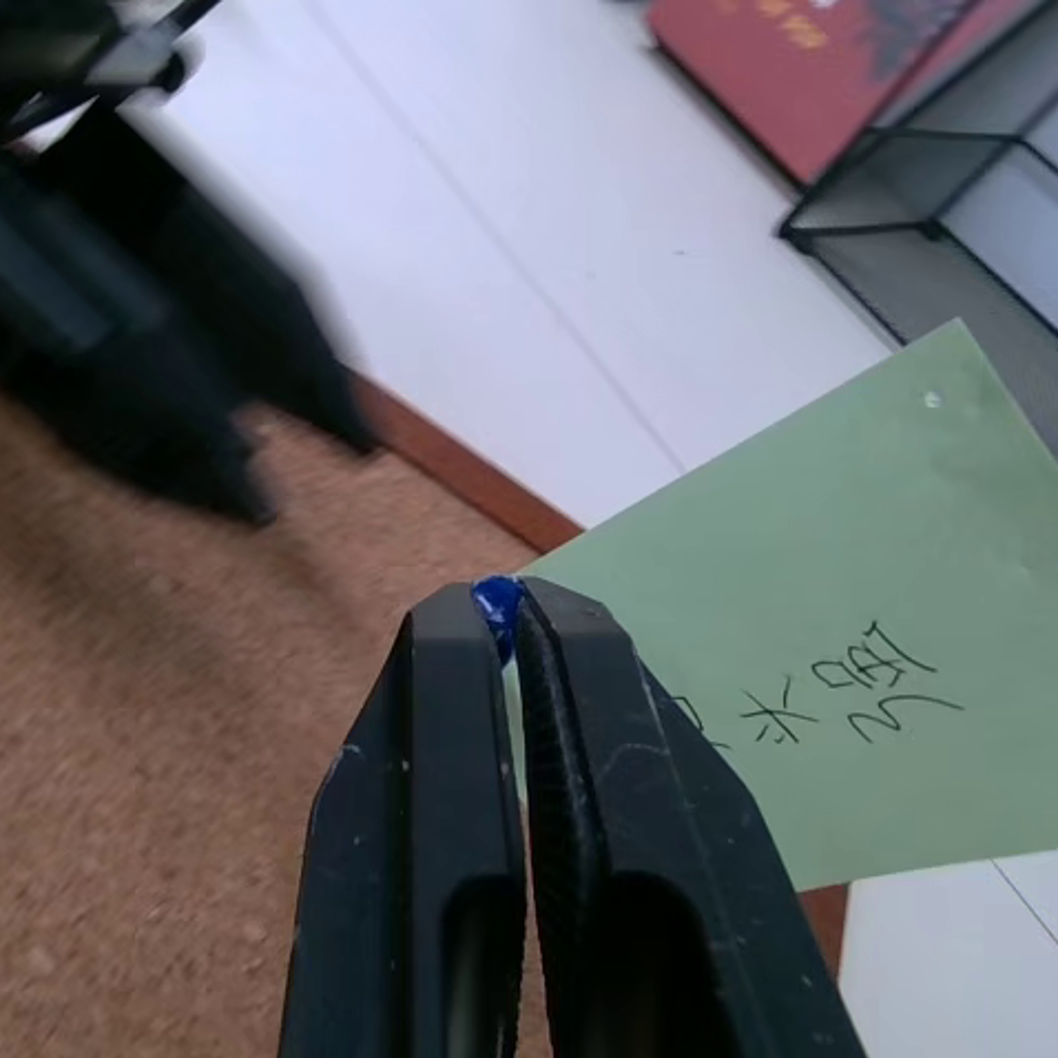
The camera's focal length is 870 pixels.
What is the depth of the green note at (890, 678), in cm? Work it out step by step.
Physical size ≈ 6.4 cm
Edges: (753, 439), (993, 856)
Size in the image = √((993 − 753)² + (856 − 439)²) = 481 px
Distance = focal length × physical size ÷ size in the image = 870 × 6.4 ÷ 481 = 11.6 cm
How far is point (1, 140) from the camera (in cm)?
12.5
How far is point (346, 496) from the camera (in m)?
0.225
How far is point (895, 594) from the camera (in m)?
0.116
